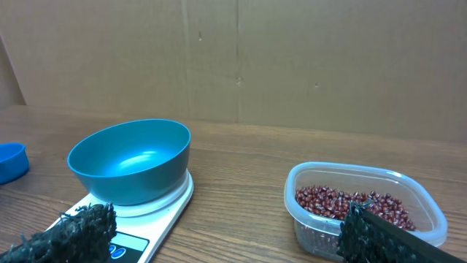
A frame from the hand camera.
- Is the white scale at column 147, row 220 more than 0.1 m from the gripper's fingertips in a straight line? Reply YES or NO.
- YES
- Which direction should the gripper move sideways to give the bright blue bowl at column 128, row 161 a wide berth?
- Right
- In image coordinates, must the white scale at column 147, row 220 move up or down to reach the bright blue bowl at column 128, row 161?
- Up
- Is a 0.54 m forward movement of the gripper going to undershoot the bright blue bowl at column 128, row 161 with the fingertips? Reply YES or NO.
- NO
